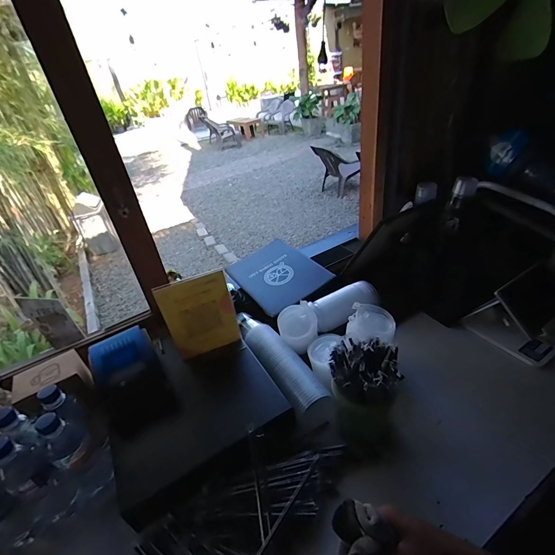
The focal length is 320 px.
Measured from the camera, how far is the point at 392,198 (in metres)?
1.033

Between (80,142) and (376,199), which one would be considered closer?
(80,142)

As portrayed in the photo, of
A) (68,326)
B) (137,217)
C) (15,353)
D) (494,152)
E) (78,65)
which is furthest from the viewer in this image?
(15,353)

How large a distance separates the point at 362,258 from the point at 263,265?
12.53 inches

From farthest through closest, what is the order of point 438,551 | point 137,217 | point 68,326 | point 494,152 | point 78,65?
point 494,152
point 68,326
point 137,217
point 78,65
point 438,551

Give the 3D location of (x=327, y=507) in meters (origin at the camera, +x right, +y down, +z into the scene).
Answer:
(0.085, 0.389, 0.549)

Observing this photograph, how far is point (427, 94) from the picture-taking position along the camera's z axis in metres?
0.895

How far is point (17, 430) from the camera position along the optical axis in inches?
21.93

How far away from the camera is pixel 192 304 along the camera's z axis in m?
0.701

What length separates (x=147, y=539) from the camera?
0.554 meters

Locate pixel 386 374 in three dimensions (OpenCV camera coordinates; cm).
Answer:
(18.3, 16.3, 54.3)

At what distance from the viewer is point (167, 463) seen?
0.650 meters

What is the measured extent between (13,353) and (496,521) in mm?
2528

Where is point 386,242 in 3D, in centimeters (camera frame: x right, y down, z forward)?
(31.7, -10.1, 94.4)

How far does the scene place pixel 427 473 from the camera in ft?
1.945

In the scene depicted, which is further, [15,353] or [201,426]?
[15,353]

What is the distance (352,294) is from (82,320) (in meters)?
2.363

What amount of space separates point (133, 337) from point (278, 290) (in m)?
0.434

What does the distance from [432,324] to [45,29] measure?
1.050 m

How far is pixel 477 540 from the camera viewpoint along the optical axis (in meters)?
0.503

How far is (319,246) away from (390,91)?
2.061 ft

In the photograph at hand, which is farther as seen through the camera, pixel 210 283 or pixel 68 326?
pixel 68 326

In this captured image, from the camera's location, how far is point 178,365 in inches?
31.24
